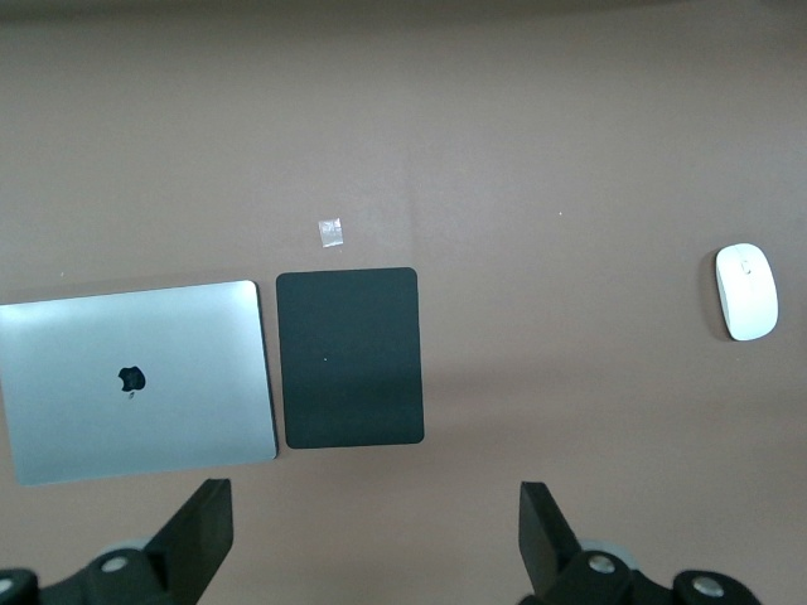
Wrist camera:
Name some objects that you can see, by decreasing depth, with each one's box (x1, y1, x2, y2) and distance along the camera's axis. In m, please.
1. black mouse pad: [276, 268, 424, 449], 0.568 m
2. clear tape piece: [319, 218, 343, 247], 0.560 m
3. silver laptop: [0, 281, 277, 485], 0.557 m
4. white computer mouse: [716, 243, 778, 340], 0.553 m

